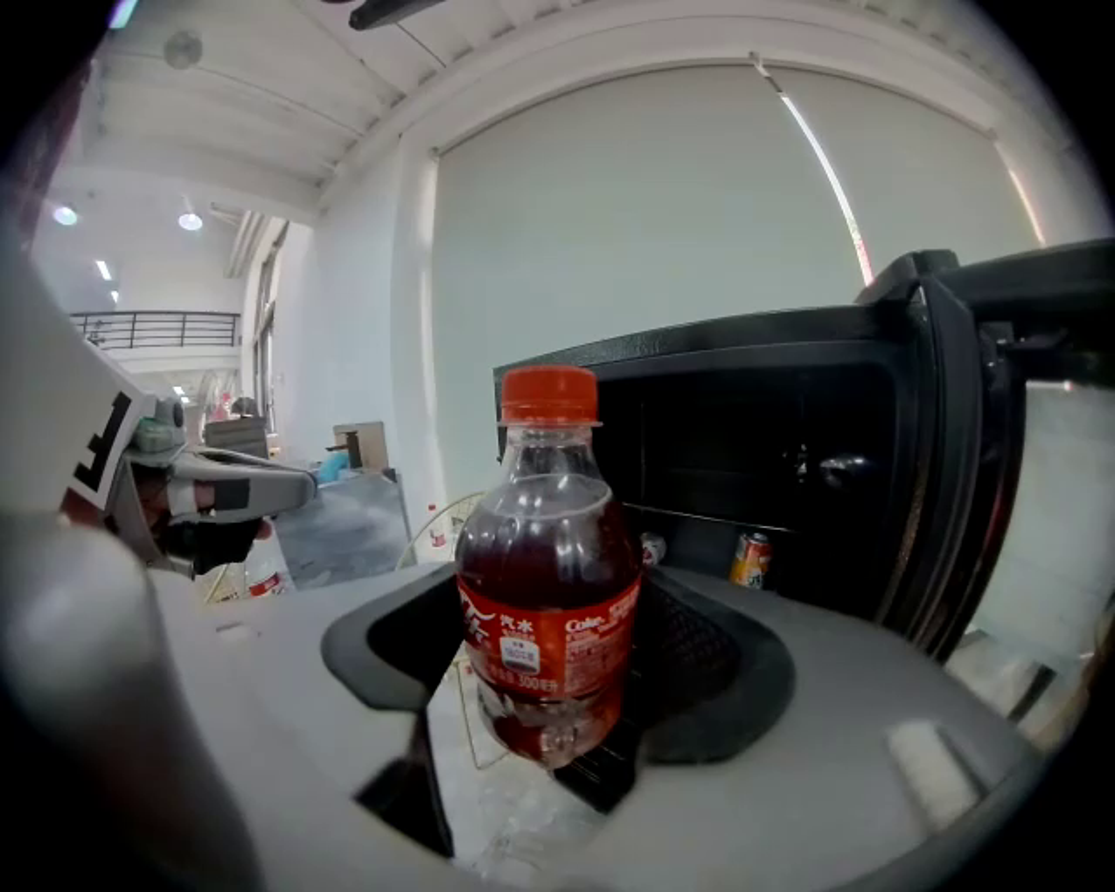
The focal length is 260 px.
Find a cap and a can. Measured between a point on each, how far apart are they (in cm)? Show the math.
Cap: at (540, 394), depth ≈ 6.8 cm
Can: at (753, 553), depth ≈ 33.7 cm
Offset in the image plane ≈ 37.2 cm
Depth offset = 33.7 - 6.8 = 26.9 cm
Total distance = √(offset in the image plane² + depth offset²) = √(37.2² + 26.9²) = 45.9 cm
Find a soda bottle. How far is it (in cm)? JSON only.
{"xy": [547, 561], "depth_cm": 6.1}
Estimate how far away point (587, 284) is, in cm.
81.5
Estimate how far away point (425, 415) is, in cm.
115.2
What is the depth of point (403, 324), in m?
1.034
